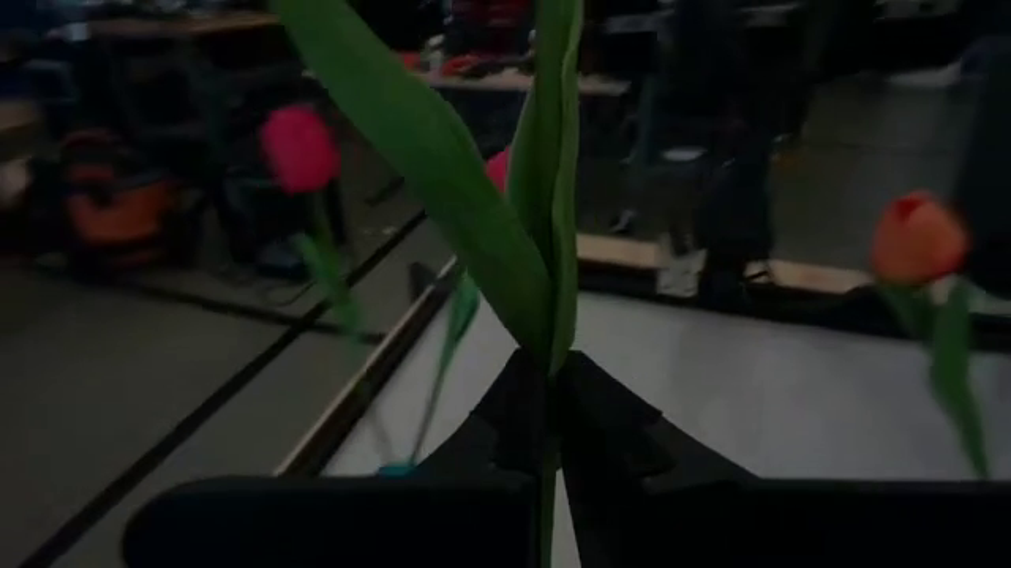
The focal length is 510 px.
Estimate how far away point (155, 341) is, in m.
2.056
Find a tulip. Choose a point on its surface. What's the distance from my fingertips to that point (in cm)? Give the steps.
Where the fingertips would meet: pixel (556, 379), depth ≈ 11.0 cm
Tulip: pixel (921, 239), depth ≈ 22.9 cm
Forward = object depth − fingertip depth = 22.9 − 11.0 = 11.9 cm
Right of the fingertips ≈ 17.7 cm
Down from the fingertips ≈ -4.2 cm
Straight-line distance = √(forward² + right² + down²) = √(11.9² + 17.7² + (-4.2)²) = 21.7 cm
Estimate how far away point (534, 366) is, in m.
0.097
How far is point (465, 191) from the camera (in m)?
0.097
